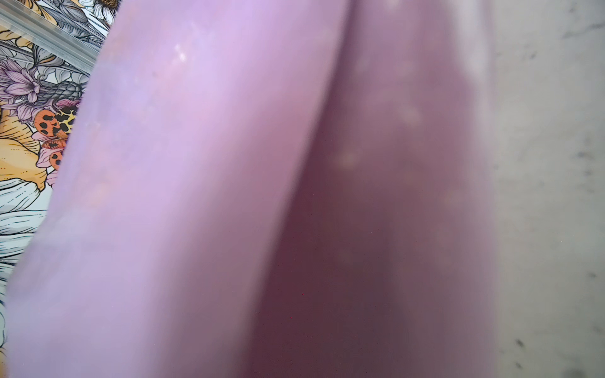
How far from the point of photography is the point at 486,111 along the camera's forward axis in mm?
78

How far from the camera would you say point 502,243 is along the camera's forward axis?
6.8cm

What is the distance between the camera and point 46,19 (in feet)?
1.488

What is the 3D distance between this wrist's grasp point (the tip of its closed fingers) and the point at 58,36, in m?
0.764

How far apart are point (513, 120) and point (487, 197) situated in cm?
2.7

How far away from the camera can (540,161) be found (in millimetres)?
67

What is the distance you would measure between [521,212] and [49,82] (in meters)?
0.792

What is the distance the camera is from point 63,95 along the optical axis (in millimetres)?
494

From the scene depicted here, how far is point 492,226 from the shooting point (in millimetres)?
70

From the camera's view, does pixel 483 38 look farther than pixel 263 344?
Yes

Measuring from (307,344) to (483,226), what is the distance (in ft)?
0.222

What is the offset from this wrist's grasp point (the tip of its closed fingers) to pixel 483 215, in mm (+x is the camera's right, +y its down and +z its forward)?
(65, -46, -23)

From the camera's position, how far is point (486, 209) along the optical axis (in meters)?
0.072

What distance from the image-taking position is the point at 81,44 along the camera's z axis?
0.499m

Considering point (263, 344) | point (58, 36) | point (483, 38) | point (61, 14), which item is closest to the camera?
point (263, 344)

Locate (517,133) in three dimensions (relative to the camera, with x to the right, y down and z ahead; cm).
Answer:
(7.5, -2.1, 7.2)

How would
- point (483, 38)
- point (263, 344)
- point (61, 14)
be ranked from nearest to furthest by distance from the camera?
1. point (263, 344)
2. point (483, 38)
3. point (61, 14)

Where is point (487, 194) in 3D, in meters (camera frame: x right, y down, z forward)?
(0.066, -0.002, 0.073)

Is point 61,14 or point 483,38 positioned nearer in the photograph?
point 483,38

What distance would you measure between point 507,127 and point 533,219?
0.100 feet

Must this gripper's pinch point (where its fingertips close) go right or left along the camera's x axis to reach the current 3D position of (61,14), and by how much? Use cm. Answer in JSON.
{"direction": "left", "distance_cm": 48.7}

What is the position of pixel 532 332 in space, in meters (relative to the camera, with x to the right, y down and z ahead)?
(0.068, 0.035, 0.060)

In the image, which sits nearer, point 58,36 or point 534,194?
point 534,194

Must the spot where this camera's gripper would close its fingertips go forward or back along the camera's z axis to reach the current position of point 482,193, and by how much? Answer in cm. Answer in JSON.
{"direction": "back", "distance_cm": 2.1}

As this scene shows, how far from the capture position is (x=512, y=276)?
65 millimetres

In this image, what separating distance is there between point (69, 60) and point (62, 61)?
1.4 cm

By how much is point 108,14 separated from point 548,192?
689mm
